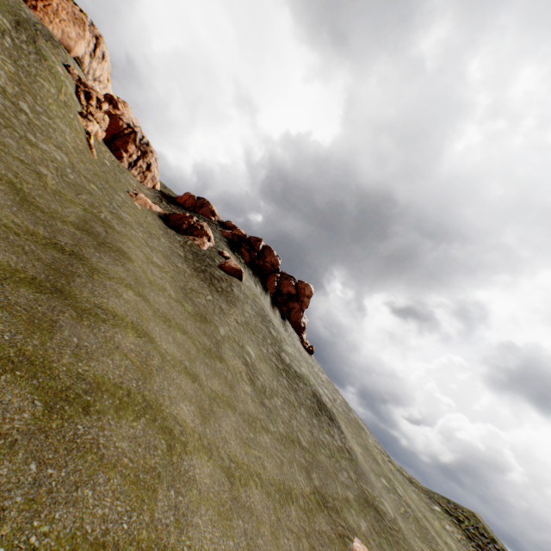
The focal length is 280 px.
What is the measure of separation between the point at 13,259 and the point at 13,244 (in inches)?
35.1

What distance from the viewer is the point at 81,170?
775 inches

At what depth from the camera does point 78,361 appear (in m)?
6.59

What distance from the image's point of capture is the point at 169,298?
15.5m

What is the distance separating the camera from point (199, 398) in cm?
1055

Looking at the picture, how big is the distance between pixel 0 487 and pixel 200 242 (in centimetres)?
2787

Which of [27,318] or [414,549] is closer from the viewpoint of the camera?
[27,318]

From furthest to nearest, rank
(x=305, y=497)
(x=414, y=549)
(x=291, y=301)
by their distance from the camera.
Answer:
(x=291, y=301)
(x=414, y=549)
(x=305, y=497)

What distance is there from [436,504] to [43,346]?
51.6 m

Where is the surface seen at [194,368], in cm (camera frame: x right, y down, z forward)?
(-353, 405, 1195)

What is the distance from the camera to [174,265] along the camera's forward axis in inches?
845

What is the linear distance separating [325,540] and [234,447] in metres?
6.36

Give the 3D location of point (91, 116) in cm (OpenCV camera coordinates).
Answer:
(-1794, -1550, 2689)

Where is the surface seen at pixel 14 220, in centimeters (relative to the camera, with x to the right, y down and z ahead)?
(-897, -188, 946)

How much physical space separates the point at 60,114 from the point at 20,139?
10.1m

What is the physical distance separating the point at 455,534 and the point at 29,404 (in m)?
49.1

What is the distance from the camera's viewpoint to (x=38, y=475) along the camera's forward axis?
441 cm

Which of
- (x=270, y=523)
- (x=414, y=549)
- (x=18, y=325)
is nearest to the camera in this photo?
(x=18, y=325)

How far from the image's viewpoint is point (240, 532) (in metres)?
7.58

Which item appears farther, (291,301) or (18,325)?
(291,301)

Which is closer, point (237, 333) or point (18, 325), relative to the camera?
point (18, 325)

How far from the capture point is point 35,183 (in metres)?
12.9

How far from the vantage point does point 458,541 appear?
3262 centimetres
